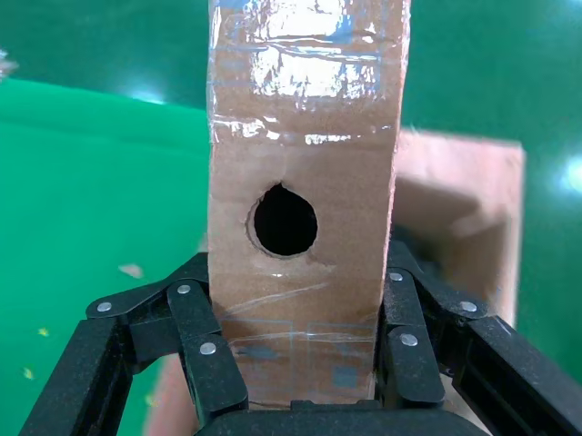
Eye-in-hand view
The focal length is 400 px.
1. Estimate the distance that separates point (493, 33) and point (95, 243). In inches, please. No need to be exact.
25 inches
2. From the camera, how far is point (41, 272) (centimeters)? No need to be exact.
57 centimeters
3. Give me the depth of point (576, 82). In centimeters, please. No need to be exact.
53 centimeters
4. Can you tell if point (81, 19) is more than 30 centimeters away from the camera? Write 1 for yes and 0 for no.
1
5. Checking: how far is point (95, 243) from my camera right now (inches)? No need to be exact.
22 inches
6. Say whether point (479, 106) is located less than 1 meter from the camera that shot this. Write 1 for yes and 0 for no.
1
